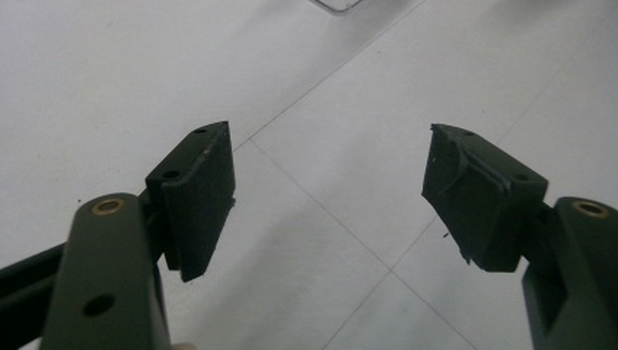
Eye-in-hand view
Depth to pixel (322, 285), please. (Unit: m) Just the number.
0.124
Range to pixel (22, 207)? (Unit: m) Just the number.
0.139
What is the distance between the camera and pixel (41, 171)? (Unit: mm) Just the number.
148
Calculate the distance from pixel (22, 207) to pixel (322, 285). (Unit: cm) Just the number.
13.7
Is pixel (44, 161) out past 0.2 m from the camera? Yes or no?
no
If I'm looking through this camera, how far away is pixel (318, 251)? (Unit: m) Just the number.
0.130
